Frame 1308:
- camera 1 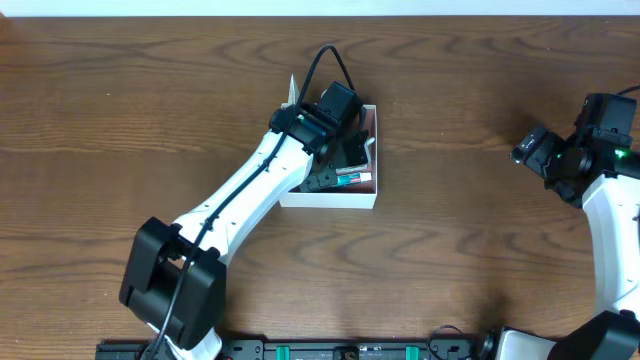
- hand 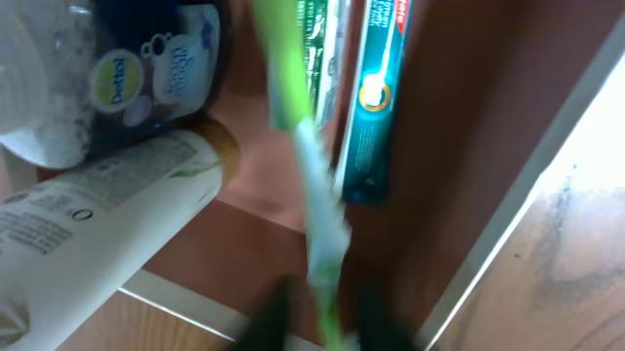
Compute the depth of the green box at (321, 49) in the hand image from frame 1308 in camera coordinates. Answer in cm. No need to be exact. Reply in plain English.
Roughly 14 cm.
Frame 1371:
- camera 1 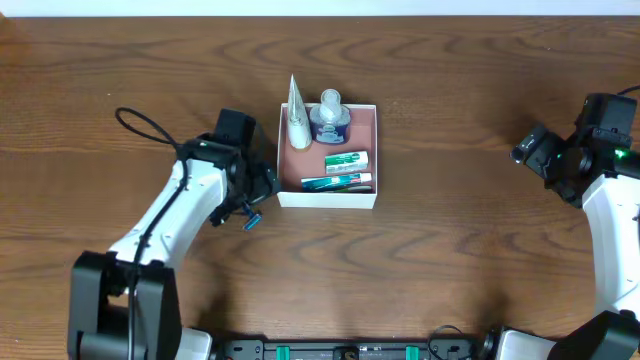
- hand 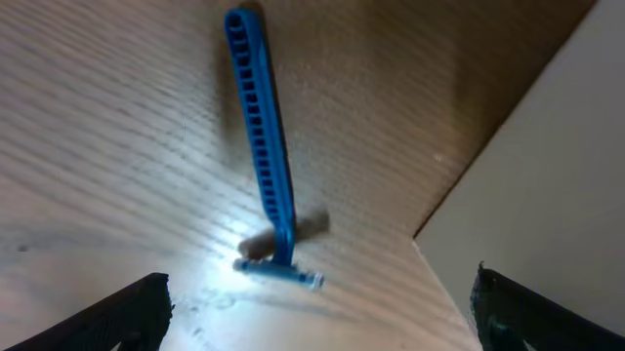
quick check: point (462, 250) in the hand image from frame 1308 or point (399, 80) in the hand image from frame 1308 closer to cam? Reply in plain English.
point (462, 250) in the hand image from frame 1308
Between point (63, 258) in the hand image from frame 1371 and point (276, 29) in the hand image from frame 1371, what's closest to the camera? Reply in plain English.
Point (276, 29) in the hand image from frame 1371 is in front.
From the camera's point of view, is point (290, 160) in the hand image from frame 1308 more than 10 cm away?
Yes
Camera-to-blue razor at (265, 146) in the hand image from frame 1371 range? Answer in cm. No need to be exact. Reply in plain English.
It's about 13 cm away.
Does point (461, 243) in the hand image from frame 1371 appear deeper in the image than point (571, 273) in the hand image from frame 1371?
Yes
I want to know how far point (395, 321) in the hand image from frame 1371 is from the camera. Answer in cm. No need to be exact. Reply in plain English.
Point (395, 321) in the hand image from frame 1371 sits about 18 cm away.
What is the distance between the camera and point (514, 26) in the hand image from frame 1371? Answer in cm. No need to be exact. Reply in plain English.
Point (514, 26) in the hand image from frame 1371 sits about 13 cm away.
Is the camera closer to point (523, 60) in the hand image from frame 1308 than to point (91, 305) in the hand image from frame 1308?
No
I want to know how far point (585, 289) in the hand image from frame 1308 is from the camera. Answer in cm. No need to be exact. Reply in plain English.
Somewhere near 19 cm.
